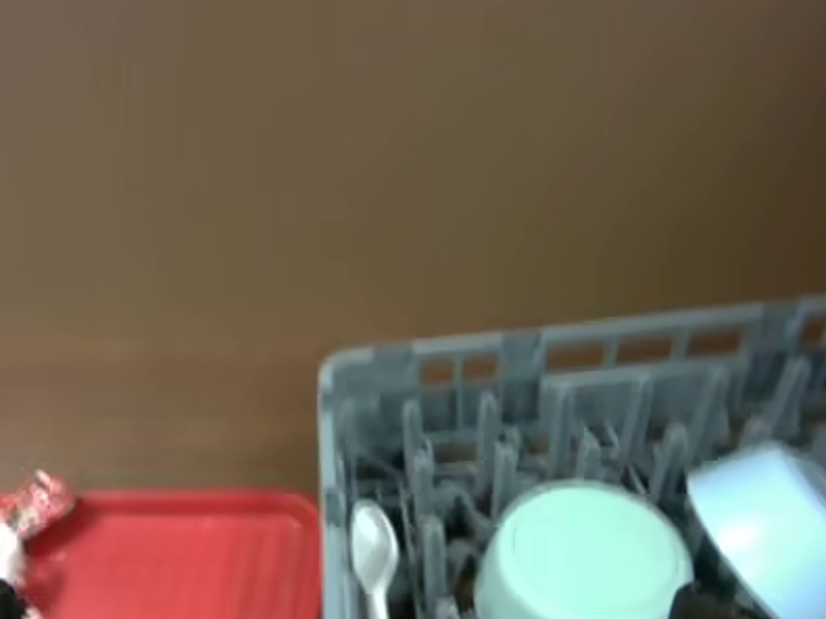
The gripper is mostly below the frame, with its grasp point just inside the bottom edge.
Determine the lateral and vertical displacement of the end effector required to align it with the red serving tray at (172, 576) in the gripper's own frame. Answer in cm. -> 12 cm left and 26 cm down
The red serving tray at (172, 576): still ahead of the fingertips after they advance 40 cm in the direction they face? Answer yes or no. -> No
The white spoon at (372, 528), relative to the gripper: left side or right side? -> Right
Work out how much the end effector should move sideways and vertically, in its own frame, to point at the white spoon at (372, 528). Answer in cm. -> 2 cm right and 19 cm down
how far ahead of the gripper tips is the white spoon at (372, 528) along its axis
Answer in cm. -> 27 cm
